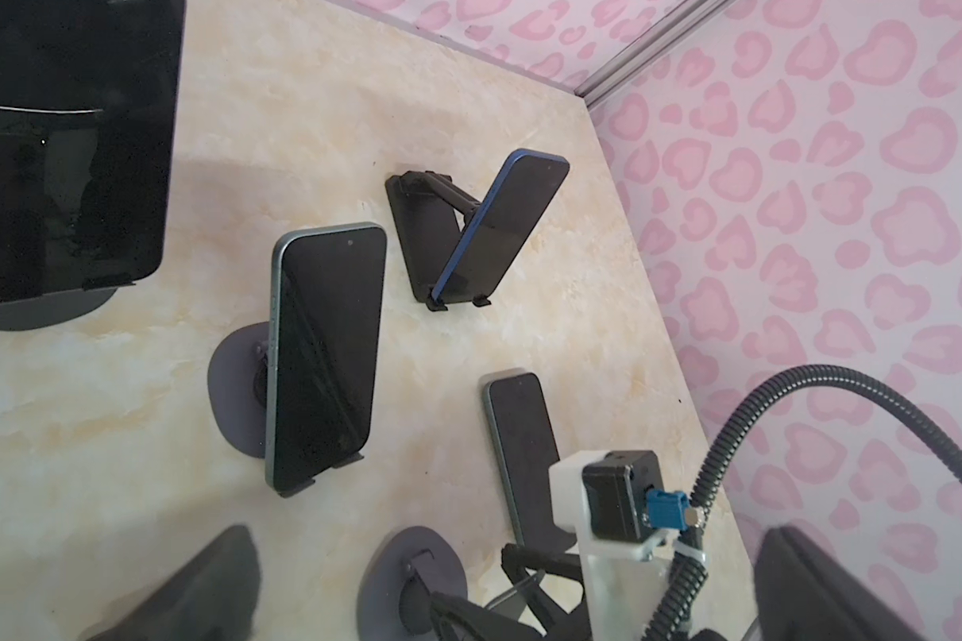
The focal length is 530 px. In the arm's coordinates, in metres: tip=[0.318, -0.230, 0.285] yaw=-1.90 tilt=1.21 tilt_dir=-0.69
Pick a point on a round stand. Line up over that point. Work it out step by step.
Round stand: pixel (396, 635)
Spot straight below the gripper: (111, 621)
Offset right in the picture ≈ 0.163 m
Offset up in the picture ≈ -0.004 m
Picture right, in the arm's axes = (cos(yaw), sin(yaw)) = (cos(-1.90), sin(-1.90)) = (-0.323, -0.946)
Picture up, in the arm's axes = (-sin(yaw), cos(yaw)) = (0.946, -0.323)
Move = offset right × picture right + offset up × picture up = 0.163 × (-0.323, -0.946) + (-0.004) × (0.946, -0.323) = (-0.056, -0.153) m
New position = tip + move = (0.318, -0.230) + (-0.056, -0.153) = (0.262, -0.383) m
Distance to move = √((-0.056)² + (-0.153)²) = 0.163 m
Already lined up (within 0.02 m)? 0.163 ≥ 0.02, so no
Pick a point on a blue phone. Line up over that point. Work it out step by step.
Blue phone: pixel (529, 178)
Spot straight below the gripper: (111, 621)
Offset right in the picture ≈ 0.152 m
Offset up in the picture ≈ 0.266 m
Picture right, in the arm's axes = (cos(yaw), sin(yaw)) = (cos(-1.90), sin(-1.90)) = (-0.323, -0.946)
Picture up, in the arm's axes = (-sin(yaw), cos(yaw)) = (0.946, -0.323)
Move = offset right × picture right + offset up × picture up = 0.152 × (-0.323, -0.946) + 0.266 × (0.946, -0.323) = (0.203, -0.230) m
New position = tip + move = (0.318, -0.230) + (0.203, -0.230) = (0.521, -0.460) m
Distance to move = √(0.203² + (-0.230)²) = 0.307 m
Already lined up (within 0.02 m)? 0.307 ≥ 0.02, so no
